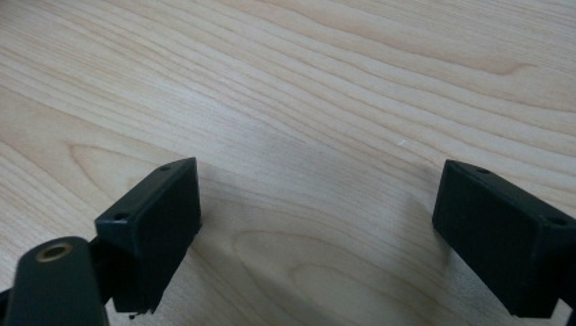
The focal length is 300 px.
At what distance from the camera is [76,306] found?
0.151 feet

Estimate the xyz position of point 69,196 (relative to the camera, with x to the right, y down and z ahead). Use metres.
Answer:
(-0.080, 0.012, 0.107)

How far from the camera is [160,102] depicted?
126 millimetres

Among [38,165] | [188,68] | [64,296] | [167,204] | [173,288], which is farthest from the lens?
[188,68]

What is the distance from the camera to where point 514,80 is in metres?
0.131

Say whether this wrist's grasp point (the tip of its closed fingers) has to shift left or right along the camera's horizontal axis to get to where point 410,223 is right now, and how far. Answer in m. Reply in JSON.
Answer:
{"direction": "right", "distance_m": 0.034}

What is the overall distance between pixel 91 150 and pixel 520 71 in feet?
0.617

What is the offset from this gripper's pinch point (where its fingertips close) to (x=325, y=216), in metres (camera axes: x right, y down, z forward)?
(0.004, 0.012, -0.010)

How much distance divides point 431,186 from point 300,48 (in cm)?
8.5

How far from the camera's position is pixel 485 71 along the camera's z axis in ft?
0.438

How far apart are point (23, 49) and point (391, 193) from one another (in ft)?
0.593

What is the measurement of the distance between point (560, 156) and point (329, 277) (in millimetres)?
102

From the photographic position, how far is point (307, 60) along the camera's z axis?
0.449 ft

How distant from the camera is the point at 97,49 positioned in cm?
14.1

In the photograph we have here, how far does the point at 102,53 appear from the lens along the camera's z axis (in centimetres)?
14.0

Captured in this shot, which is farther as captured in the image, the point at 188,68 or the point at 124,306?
the point at 188,68

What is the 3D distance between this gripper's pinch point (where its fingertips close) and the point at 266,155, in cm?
1.9

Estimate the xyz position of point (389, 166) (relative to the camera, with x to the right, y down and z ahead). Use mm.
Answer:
(38, 1, 111)

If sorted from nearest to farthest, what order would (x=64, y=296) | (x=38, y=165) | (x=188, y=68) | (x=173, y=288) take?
(x=64, y=296), (x=173, y=288), (x=38, y=165), (x=188, y=68)

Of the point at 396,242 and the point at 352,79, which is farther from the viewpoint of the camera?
the point at 352,79

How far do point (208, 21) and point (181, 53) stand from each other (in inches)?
1.00

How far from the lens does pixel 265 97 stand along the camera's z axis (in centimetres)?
12.7

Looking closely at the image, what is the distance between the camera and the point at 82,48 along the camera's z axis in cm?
14.2

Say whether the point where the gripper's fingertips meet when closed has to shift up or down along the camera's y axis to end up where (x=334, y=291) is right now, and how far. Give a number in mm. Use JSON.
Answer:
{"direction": "down", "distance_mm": 34}

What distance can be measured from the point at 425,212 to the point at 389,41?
0.281 feet

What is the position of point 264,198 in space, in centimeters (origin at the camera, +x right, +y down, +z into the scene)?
(-0.8, 1.3, 10.6)
